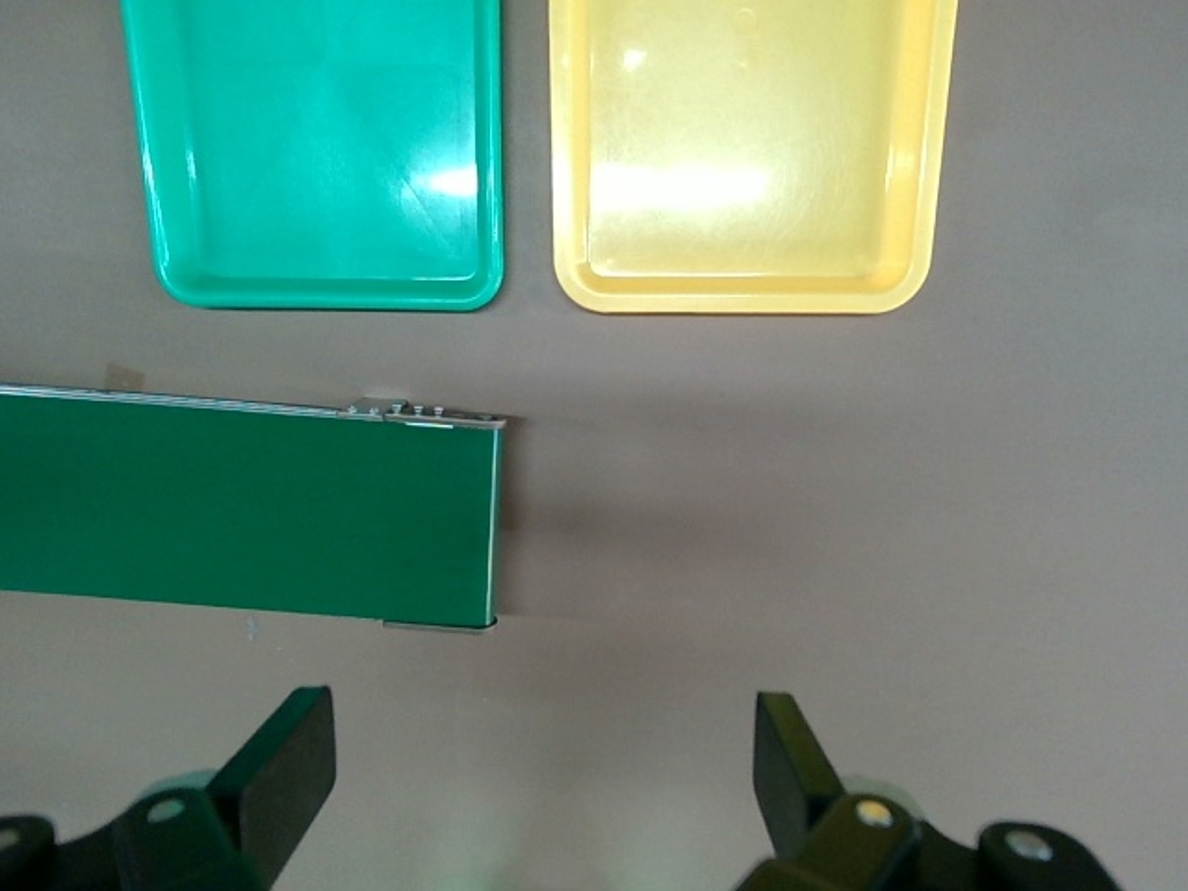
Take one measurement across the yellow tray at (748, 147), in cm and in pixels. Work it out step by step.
Real span ~ 26.5 cm
Edges: (554, 156), (940, 156)
Span in the image = 940 - 554 = 386 px
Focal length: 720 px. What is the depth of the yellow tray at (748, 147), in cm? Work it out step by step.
Depth = focal length * real span / span in the image = 720 * 26.5 / 386 = 49.4 cm
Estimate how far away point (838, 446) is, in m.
0.557
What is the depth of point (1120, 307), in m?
0.528
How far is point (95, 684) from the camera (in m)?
0.618
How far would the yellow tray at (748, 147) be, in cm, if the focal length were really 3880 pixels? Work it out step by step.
Depth = focal length * real span / span in the image = 3880 * 26.5 / 386 = 266.4 cm
